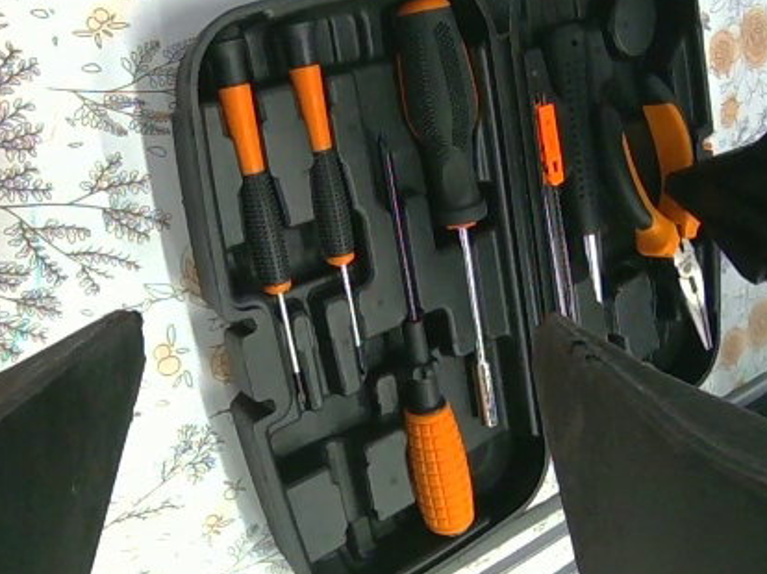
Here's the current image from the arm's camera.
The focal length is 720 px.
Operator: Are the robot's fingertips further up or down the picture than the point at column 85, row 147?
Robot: Down
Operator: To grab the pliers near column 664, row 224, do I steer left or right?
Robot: Right
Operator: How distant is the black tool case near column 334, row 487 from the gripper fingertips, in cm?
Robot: 17.1 centimetres
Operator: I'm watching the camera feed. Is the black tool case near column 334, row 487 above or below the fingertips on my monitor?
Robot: Below
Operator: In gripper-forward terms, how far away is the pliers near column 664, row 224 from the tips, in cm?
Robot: 16.4 centimetres
